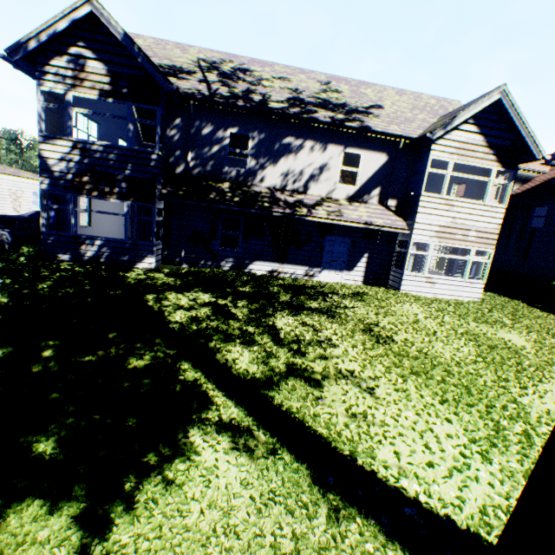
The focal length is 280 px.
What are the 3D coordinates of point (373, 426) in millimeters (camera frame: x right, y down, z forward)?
(1677, 2602, 4855)

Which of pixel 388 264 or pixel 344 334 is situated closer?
pixel 344 334

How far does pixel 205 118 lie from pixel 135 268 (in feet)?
22.4

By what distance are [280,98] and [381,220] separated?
713cm

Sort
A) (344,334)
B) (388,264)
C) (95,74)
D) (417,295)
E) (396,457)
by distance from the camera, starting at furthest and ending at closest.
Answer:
(388,264), (417,295), (95,74), (344,334), (396,457)

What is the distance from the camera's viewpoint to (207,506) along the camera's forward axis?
3326 mm

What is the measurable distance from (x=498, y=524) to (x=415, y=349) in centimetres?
429

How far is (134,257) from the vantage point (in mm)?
11227

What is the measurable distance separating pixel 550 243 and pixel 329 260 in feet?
55.1

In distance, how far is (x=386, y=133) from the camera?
39.3 ft

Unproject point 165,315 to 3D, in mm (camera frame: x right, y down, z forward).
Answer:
(-3004, 1009, 7422)

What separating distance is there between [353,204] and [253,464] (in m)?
11.2

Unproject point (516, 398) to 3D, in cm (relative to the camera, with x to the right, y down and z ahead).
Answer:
(533, 270, 619)

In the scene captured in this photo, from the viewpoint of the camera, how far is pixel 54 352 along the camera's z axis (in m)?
5.38

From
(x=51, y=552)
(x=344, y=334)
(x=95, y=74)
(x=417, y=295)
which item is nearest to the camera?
(x=51, y=552)

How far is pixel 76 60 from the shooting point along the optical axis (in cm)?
968

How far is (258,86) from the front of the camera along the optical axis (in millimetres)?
13055

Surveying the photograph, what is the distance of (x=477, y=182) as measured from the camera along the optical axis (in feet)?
47.9

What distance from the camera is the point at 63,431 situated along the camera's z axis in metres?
3.80

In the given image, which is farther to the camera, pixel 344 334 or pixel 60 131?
pixel 60 131

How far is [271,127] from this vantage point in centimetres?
1184

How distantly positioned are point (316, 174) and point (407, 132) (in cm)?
453

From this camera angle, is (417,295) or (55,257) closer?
(55,257)
